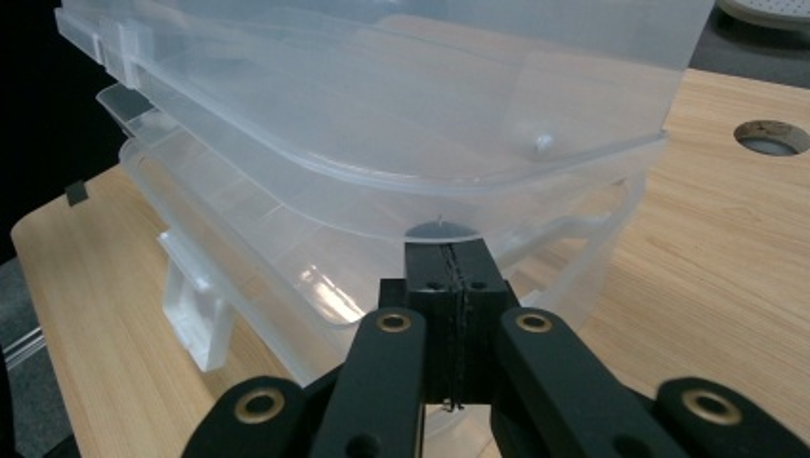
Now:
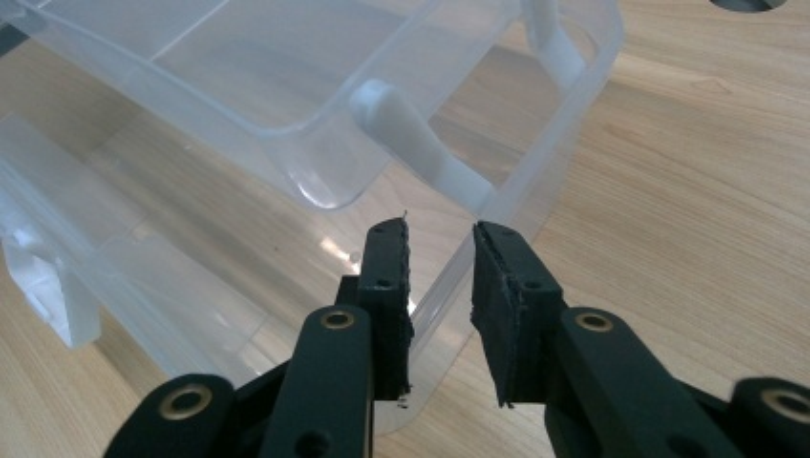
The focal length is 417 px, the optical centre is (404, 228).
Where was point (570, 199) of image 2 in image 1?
[615, 295]
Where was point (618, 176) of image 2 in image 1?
[658, 280]
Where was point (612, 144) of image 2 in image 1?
[653, 252]
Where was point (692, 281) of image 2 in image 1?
[725, 376]
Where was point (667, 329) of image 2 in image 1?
hidden
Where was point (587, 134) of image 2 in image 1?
[631, 242]
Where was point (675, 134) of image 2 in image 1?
[709, 250]
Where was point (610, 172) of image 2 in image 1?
[651, 276]
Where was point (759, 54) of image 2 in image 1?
[785, 190]
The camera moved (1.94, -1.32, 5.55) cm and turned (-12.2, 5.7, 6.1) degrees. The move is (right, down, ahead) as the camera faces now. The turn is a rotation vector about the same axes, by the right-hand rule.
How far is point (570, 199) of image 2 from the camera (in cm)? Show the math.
Same point in image 1: (615, 295)
Lens distortion: small
Without the rotation = (615, 295) rotated by (12.2, -5.7, -6.1) degrees = (565, 185)
Parallax in y = 185 - 199 = -14 px
Pixels from centre = 185 - 228 = -43 px
Depth = (focal length × move down - pixels from centre × move ahead) / parallax = (417 × (-1.32) - (-43) × 5.55) / (-14) = (-550.44 - (-238.65)) / (-14) = -311.79 / (-14) = 22.3 cm
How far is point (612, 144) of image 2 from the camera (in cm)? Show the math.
Same point in image 1: (653, 252)
Lens distortion: small
Without the rotation = (653, 252) rotated by (12.2, -5.7, -6.1) degrees = (600, 140)
Parallax in x = 600 - 612 = -12 px
Pixels from centre = 600 - 404 = 196 px
Depth = (focal length × move right - pixels from centre × move ahead) / parallax = (417 × 1.94 - 196 × 5.55) / (-12) = (808.98 - 1087.8) / (-12) = -278.82 / (-12) = 23.2 cm
